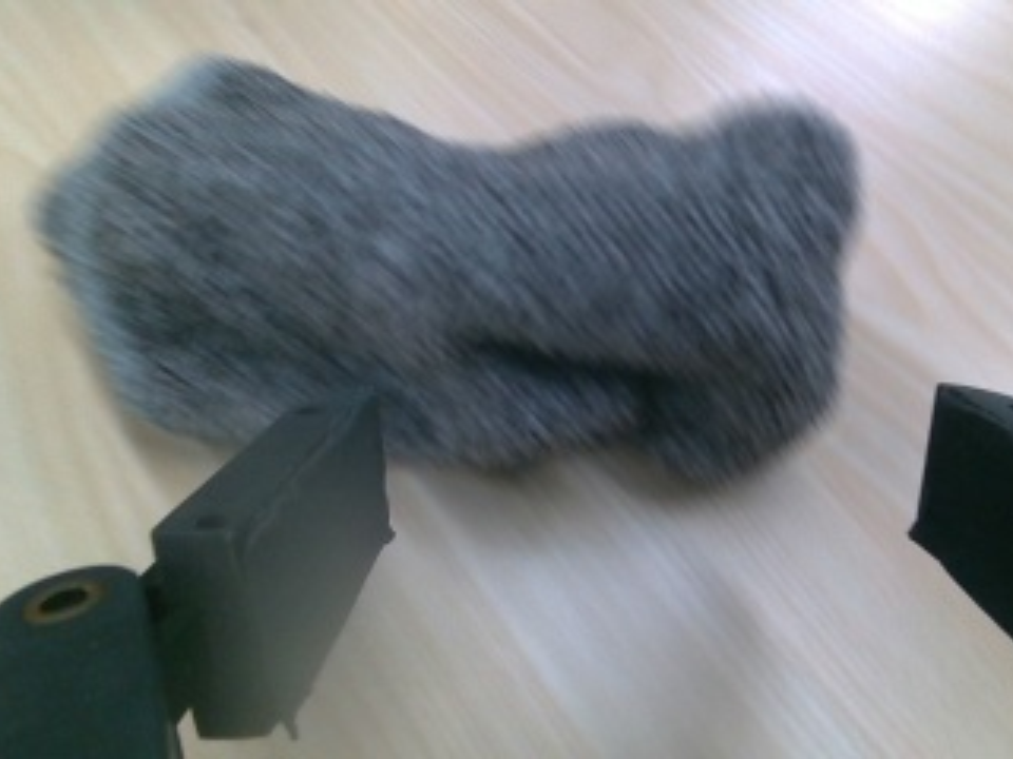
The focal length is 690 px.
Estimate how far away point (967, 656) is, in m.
0.145
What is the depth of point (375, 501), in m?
0.096
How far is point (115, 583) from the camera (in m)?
0.061
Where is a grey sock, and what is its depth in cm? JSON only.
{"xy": [571, 286], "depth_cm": 12.6}
